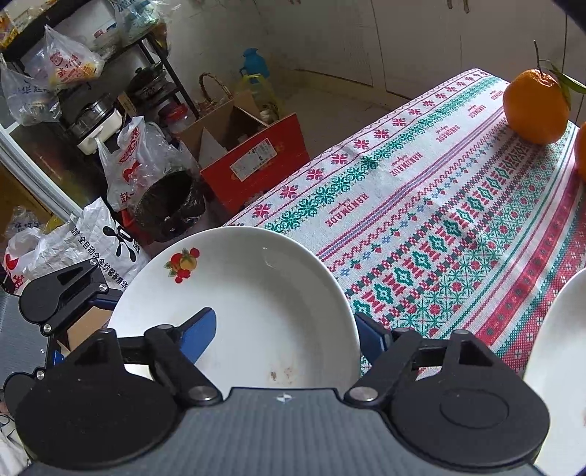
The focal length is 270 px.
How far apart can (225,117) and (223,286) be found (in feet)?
2.876

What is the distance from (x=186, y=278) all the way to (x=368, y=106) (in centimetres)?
132.5

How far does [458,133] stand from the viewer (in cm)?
21.2

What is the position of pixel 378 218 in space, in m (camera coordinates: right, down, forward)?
(0.070, -0.025, 0.192)

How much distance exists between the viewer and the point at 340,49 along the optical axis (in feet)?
3.393

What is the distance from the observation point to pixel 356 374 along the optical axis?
106 mm

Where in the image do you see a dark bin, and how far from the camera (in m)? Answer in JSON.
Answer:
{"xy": [169, 205], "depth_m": 0.918}

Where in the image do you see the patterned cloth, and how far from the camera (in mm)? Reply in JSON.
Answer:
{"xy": [440, 205], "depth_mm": 180}

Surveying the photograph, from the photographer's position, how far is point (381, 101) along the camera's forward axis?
111.3 centimetres

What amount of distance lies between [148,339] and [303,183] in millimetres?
184

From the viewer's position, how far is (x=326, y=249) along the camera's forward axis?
192 mm

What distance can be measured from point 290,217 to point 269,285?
7.5 centimetres

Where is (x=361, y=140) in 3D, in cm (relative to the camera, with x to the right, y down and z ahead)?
(7.5, -10.7, 24.0)

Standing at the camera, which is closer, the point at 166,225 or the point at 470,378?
the point at 470,378

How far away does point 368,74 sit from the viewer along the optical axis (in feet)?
3.407

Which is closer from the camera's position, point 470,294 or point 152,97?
point 470,294

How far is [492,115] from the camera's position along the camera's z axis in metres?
0.211

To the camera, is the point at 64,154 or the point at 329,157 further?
the point at 64,154

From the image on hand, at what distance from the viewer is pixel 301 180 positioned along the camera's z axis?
23.3 cm

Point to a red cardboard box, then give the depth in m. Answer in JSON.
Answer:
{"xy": [253, 161], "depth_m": 0.716}
